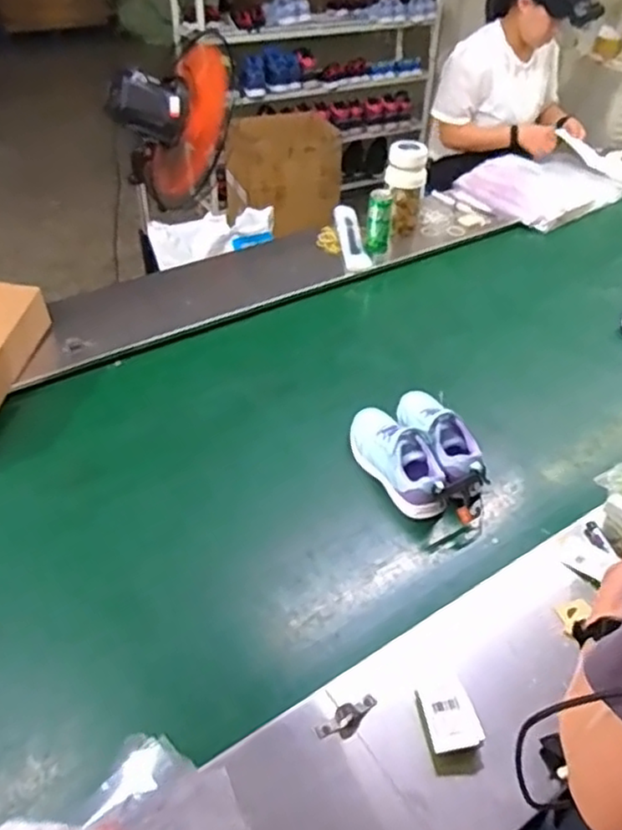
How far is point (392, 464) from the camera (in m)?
1.045
